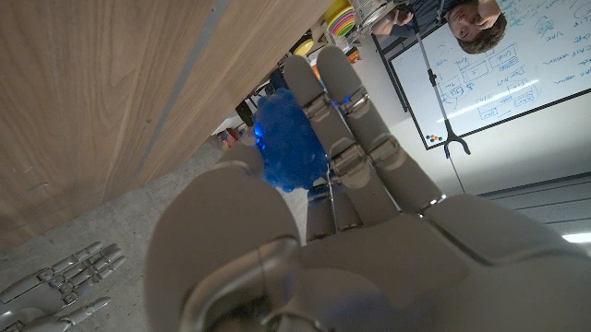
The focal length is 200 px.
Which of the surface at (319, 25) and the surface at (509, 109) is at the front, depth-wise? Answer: the surface at (319, 25)
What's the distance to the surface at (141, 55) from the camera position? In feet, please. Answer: 0.8 feet
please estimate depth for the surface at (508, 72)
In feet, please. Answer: 4.5 feet
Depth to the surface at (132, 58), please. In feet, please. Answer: 0.8 feet
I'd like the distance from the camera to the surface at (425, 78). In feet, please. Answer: 5.3 feet
